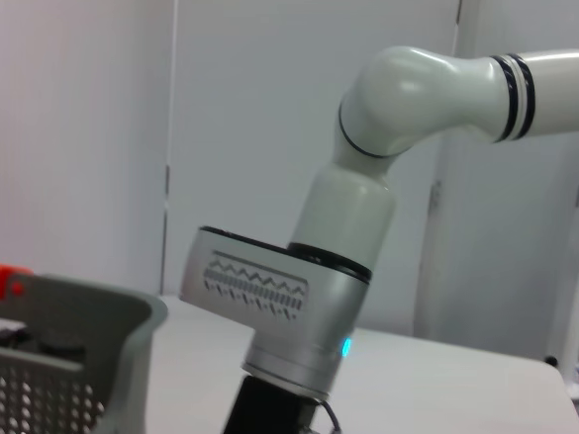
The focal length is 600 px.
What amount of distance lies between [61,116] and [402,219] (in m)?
0.488

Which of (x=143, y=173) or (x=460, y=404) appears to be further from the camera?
(x=143, y=173)

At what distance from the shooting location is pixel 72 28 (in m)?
0.655

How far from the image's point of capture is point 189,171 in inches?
36.03

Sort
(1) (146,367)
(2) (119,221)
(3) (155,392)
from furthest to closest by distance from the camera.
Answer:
(2) (119,221) → (3) (155,392) → (1) (146,367)

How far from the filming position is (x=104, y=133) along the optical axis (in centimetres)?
74.1

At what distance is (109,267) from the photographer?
789 millimetres

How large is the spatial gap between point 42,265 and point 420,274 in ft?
1.753

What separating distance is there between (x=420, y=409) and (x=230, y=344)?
0.841 ft

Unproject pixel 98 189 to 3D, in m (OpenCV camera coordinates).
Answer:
(-0.236, -0.034, 0.743)

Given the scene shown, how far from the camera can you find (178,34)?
0.866m

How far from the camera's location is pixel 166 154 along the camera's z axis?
91.0 centimetres

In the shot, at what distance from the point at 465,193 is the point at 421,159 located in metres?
0.090

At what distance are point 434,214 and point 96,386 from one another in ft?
1.981

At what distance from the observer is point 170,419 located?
609 millimetres

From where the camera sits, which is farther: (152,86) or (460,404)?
(152,86)

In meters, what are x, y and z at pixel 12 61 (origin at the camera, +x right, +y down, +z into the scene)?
(-0.263, -0.148, 0.572)

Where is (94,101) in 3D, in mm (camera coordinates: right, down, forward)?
(-230, -137, 713)

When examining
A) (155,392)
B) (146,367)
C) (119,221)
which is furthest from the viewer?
(119,221)

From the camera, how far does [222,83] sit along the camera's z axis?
0.882m

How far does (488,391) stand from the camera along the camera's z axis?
73.6 centimetres

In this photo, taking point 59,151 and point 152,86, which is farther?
point 152,86

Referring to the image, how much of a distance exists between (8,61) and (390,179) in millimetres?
525
